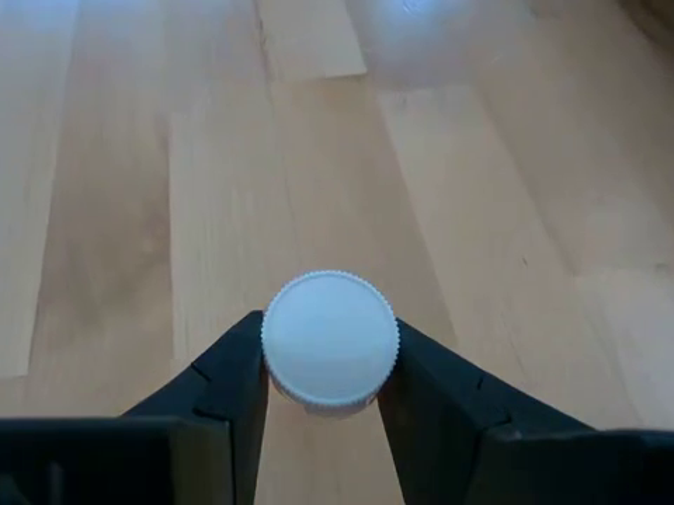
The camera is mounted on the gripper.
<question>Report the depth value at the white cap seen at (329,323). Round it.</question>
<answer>0.09 m</answer>
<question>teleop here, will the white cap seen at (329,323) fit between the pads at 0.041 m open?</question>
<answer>yes</answer>
